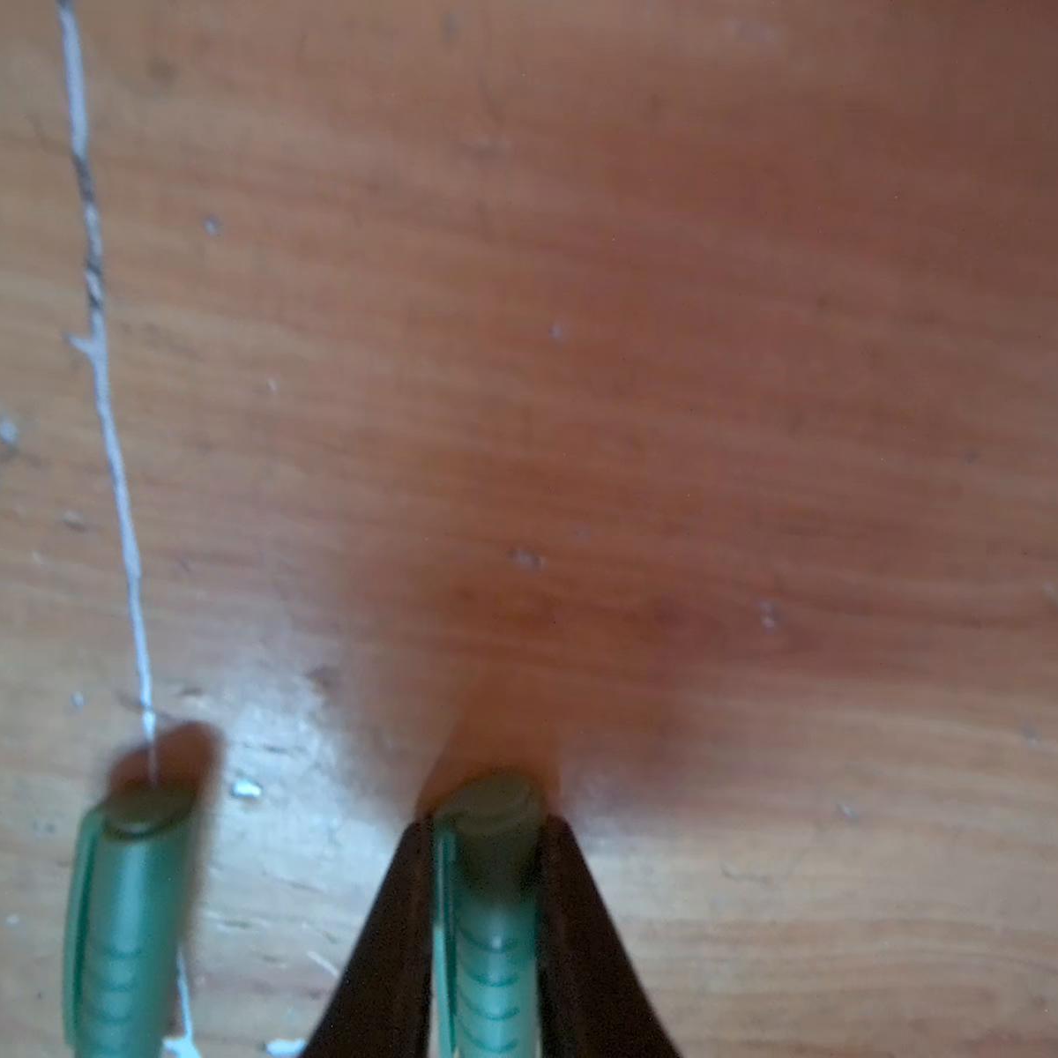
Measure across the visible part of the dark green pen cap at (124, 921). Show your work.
True size: about 1.8 cm
Edges: (67, 915), (181, 927)
Apparent size = sqrt((181 - 67)^2 + (927 - 915)^2) = 115 px
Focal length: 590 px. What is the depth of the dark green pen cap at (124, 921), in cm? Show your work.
Depth = focal length * true size / apparent size = 590 * 1.8 / 115 = 9.2 cm
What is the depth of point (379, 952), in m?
0.07
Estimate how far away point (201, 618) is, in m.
0.09
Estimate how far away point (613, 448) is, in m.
0.08
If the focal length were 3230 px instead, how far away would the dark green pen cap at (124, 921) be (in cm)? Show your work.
Depth = focal length * true size / apparent size = 3230 * 1.8 / 115 = 50.6 cm
